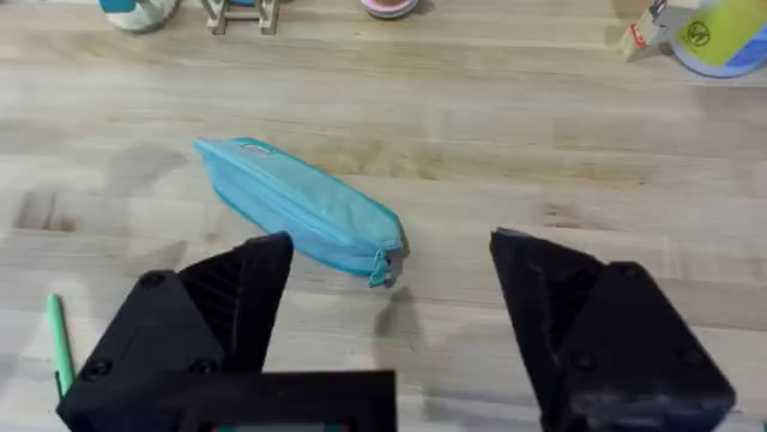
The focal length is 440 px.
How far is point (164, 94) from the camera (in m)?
0.551
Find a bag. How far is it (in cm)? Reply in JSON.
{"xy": [296, 202], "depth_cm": 39.5}
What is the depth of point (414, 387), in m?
0.430
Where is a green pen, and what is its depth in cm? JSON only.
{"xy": [65, 370], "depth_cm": 45.0}
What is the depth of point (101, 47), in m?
0.580
